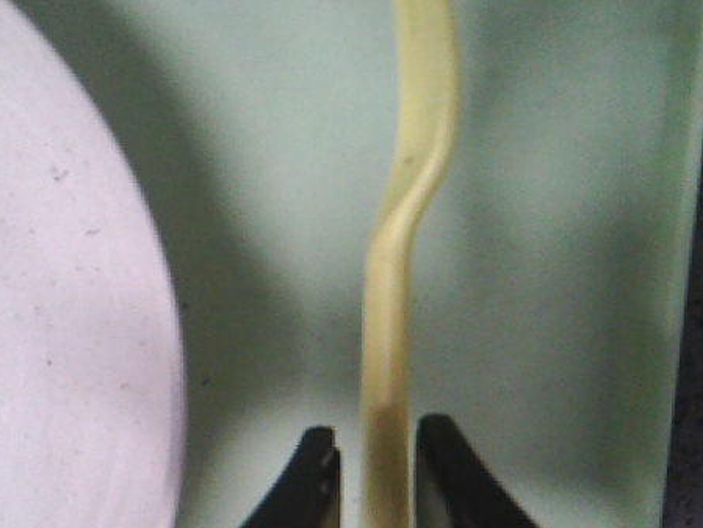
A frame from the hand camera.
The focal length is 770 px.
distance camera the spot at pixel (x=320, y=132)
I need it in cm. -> 16.4 cm
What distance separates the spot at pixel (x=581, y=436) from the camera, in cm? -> 16.3 cm
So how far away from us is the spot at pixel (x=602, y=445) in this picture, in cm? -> 16.3 cm
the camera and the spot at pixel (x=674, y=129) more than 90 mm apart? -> yes
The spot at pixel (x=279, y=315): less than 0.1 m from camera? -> no
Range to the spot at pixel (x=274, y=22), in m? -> 0.163 m
